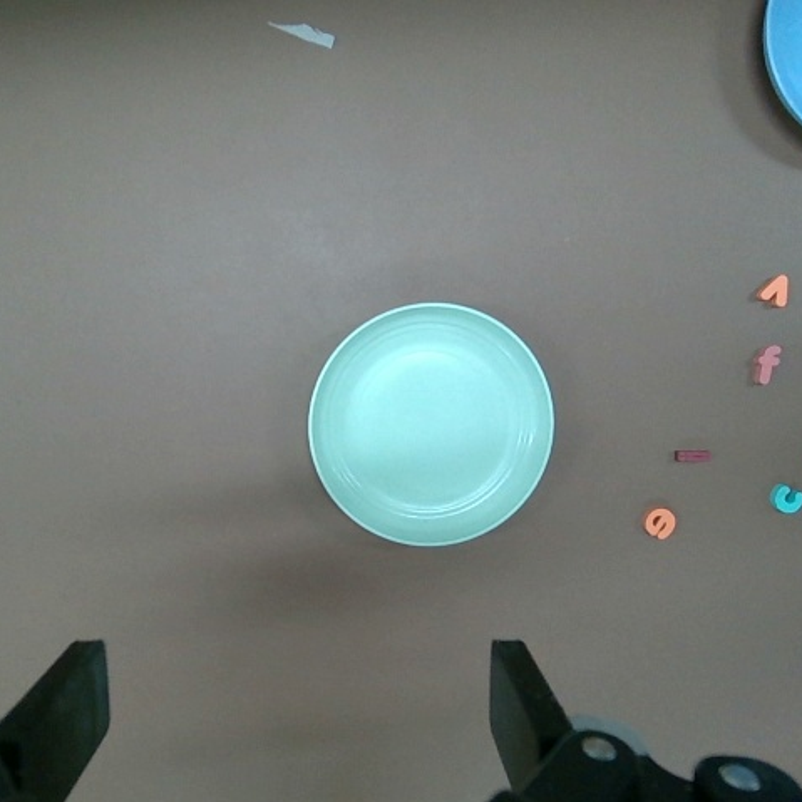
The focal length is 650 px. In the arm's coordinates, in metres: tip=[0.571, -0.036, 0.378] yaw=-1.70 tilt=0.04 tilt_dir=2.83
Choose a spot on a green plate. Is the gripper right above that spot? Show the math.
Green plate: at (431, 406)
Spot straight below the gripper: (332, 427)
Error right in the picture: about 0.082 m
Error up in the picture: about 0.015 m
Picture right, in the arm's axes = (cos(yaw), sin(yaw)) = (cos(-1.70), sin(-1.70)) = (-0.129, -0.992)
Picture up, in the arm's axes = (-sin(yaw), cos(yaw)) = (0.992, -0.129)
Move = error right * picture right + error up * picture up = 0.082 * (-0.129, -0.992) + 0.015 * (0.992, -0.129) = (0.004, -0.083) m
New position = tip + move = (0.571, -0.036) + (0.004, -0.083) = (0.575, -0.119) m
Length of the move = sqrt(0.004^2 + (-0.083)^2) = 0.083 m
Lined up (within 0.02 m)? 0.083 >= 0.02, so no
